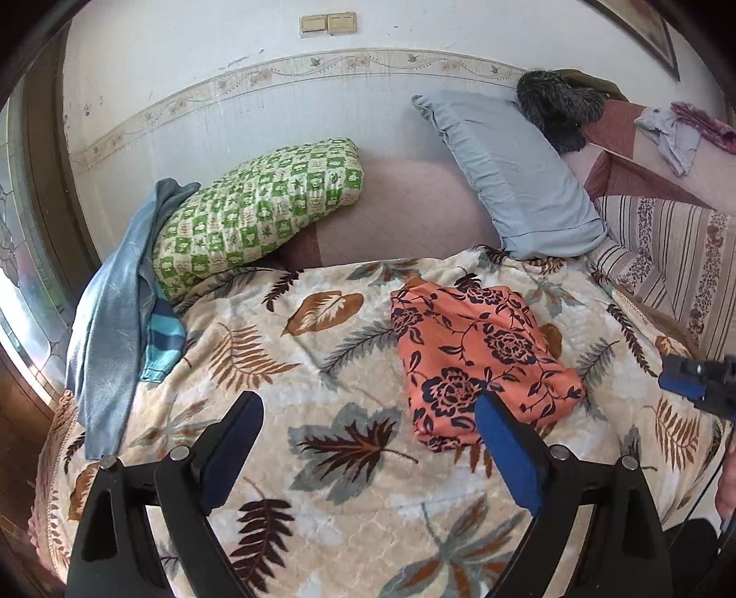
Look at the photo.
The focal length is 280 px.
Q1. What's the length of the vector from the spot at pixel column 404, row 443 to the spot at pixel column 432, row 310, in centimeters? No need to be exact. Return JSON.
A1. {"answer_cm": 21}

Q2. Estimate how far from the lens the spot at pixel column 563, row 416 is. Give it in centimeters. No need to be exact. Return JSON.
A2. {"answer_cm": 28}

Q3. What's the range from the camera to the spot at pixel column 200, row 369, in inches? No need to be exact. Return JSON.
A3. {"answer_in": 16}

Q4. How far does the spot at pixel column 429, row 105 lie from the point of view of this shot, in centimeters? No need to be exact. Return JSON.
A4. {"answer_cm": 63}

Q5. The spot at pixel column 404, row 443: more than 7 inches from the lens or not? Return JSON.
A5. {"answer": true}

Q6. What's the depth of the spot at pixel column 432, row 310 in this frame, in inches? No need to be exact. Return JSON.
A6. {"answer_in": 17}

